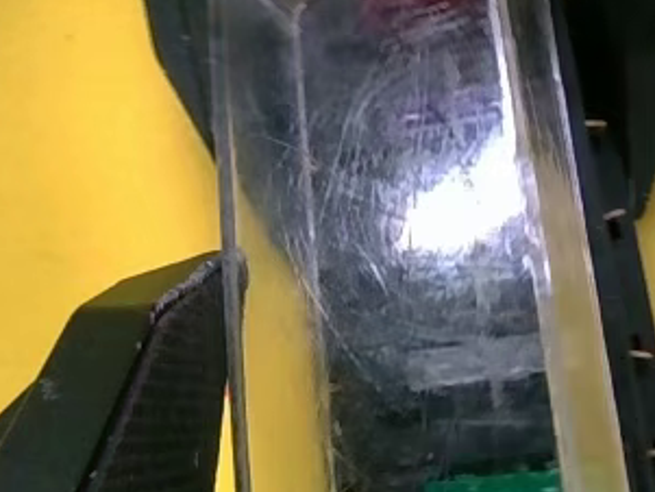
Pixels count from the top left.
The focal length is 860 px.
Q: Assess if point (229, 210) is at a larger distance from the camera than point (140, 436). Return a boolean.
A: true
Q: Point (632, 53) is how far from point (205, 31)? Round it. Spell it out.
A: six centimetres
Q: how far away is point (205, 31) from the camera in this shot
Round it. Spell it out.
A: thirteen centimetres
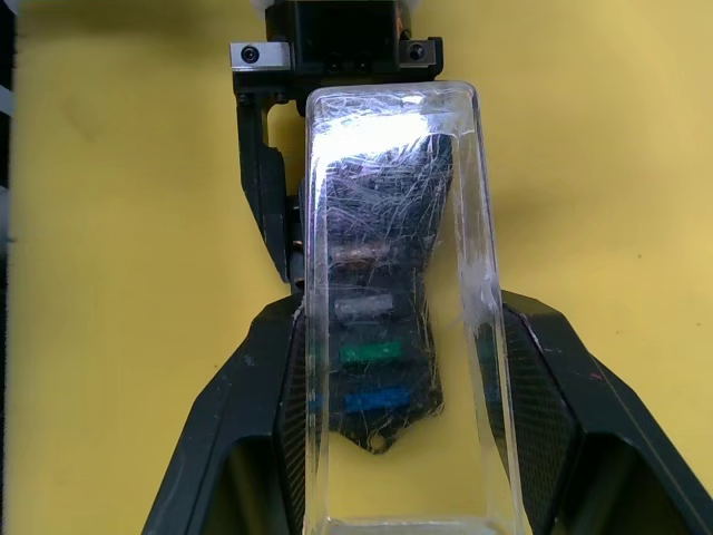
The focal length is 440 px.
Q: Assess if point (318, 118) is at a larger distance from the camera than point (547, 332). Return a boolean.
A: true
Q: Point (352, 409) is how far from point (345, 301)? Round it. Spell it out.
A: two centimetres
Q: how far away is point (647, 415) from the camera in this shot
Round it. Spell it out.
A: six centimetres
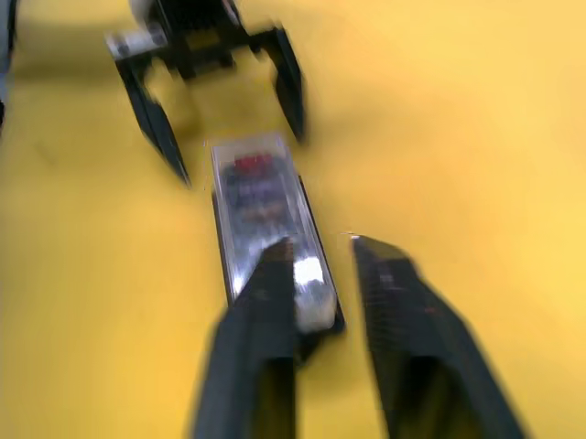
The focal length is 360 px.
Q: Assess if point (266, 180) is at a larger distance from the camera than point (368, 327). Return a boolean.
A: true
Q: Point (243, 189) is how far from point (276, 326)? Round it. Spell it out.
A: eleven centimetres
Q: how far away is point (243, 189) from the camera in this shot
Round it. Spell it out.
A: seventeen centimetres
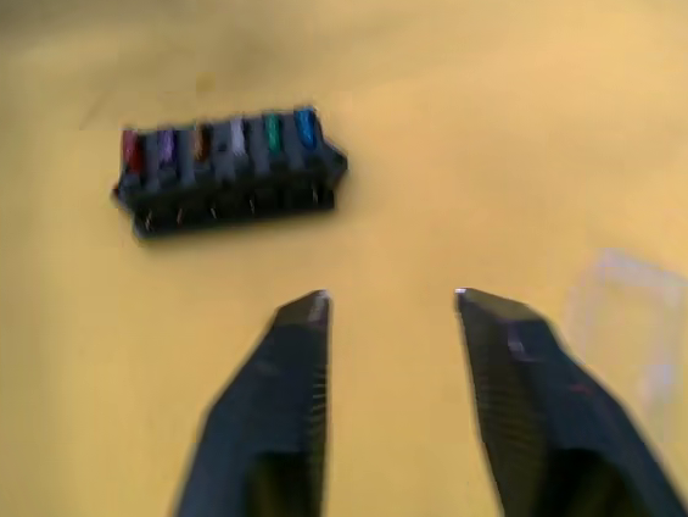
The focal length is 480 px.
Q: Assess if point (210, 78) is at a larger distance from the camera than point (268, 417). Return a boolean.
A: true
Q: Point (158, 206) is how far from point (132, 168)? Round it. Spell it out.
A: two centimetres
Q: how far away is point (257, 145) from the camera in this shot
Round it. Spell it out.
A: twenty-one centimetres
